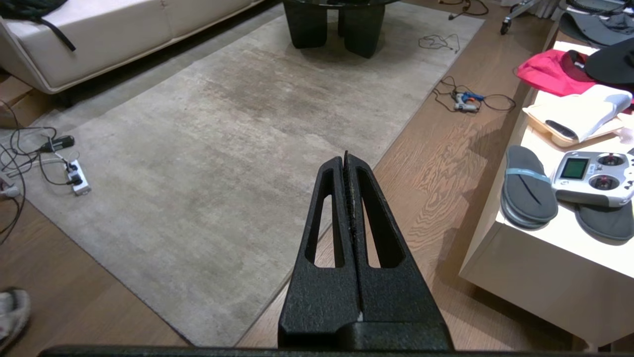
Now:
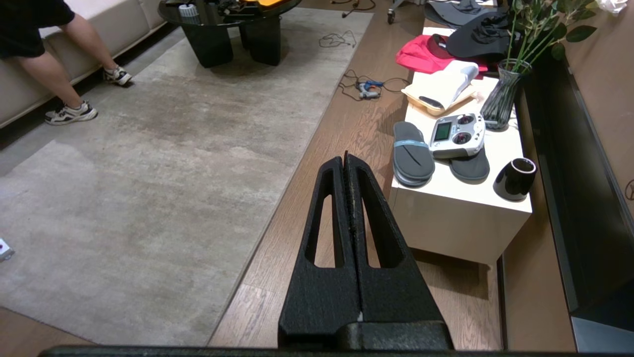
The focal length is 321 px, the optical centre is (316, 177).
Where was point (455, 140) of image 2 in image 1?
[593, 182]
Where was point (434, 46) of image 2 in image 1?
[568, 65]
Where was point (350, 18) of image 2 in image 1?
[458, 21]
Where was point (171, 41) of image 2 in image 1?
[268, 17]
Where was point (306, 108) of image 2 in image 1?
[393, 108]
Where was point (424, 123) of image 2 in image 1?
[545, 153]
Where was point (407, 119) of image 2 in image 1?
[524, 144]
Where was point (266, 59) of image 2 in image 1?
[360, 50]
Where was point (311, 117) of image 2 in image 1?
[397, 119]
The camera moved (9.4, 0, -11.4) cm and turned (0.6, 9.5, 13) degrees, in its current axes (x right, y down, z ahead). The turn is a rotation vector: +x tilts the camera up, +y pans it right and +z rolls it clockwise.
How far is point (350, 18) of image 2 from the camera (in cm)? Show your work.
Same point in image 1: (458, 21)
Lens distortion: small
Corrected for the turn = (458, 21) rotated by (-0.6, -9.5, -13) degrees = (363, 12)
Disparity in x = 363 − 350 = 13 px
Pixels from centre = 363 − 316 = 47 px
Depth = (focal length × move right − pixels from centre × move ahead) ÷ disparity = (321 × 9.4 − 47 × (-11.4)) ÷ 13 = (3017.4 − (-535.8)) ÷ 13 = 3553.2 ÷ 13 = 273.3 cm
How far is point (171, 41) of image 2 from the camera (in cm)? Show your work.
Same point in image 1: (268, 17)
Lens distortion: small
Corrected for the turn = (268, 17) rotated by (-0.6, -9.5, -13) degrees = (176, 35)
Disparity in y = 35 − 41 = -6 px, too small to triangulate
Estimated depth ≈ 258.1 cm
